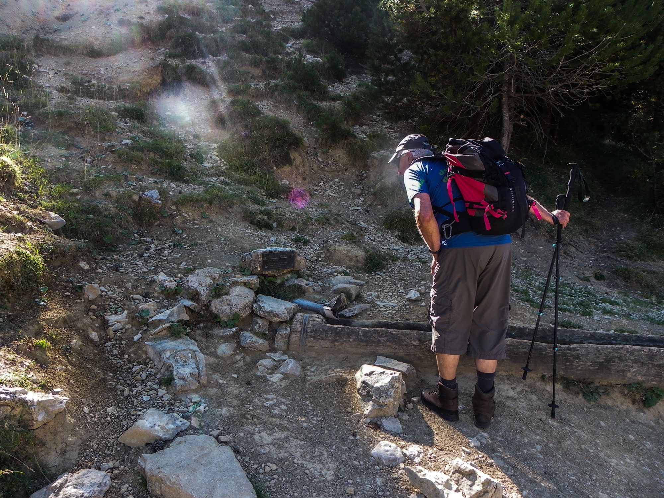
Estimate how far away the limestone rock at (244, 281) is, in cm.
455.5
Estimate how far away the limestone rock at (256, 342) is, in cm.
390.4
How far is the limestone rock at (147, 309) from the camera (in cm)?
395.1
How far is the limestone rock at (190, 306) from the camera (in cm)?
409.4
